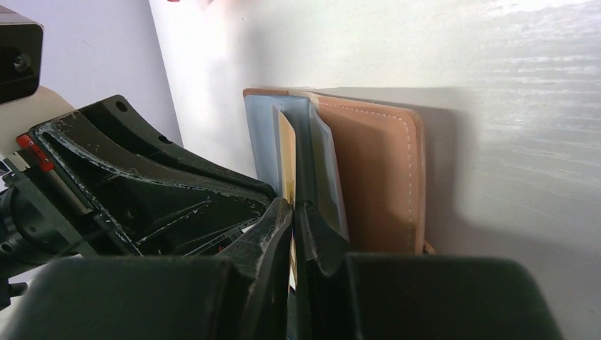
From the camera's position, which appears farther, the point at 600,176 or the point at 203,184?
the point at 203,184

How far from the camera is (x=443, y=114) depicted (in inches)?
3.65

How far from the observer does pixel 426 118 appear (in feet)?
0.322

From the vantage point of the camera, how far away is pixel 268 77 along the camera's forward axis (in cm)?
19.4

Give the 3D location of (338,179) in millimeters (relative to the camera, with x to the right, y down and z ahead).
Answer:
(17, 4, 135)

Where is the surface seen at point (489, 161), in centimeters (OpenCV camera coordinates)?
(5.2, -0.2, 8.4)

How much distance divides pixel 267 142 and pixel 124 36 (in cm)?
56.8

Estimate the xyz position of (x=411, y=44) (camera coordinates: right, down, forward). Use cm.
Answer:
(3.5, -3.9, 9.6)

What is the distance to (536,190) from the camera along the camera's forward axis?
0.247 ft

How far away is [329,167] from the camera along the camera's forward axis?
13.7 cm

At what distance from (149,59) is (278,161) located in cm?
57.8

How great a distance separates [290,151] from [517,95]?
3.79 inches

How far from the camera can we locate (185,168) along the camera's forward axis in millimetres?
188

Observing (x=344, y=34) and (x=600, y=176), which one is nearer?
(x=600, y=176)

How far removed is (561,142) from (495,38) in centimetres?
2.9

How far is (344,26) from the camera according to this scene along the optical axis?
0.397ft

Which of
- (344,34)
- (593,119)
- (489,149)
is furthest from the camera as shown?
(344,34)

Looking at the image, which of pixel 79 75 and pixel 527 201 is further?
pixel 79 75

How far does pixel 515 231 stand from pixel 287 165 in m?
0.101

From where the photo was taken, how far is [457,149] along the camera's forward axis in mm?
91

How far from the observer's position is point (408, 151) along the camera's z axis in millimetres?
102

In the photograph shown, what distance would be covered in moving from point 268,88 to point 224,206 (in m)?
0.079

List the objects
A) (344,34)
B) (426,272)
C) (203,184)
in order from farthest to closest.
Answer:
1. (203,184)
2. (344,34)
3. (426,272)
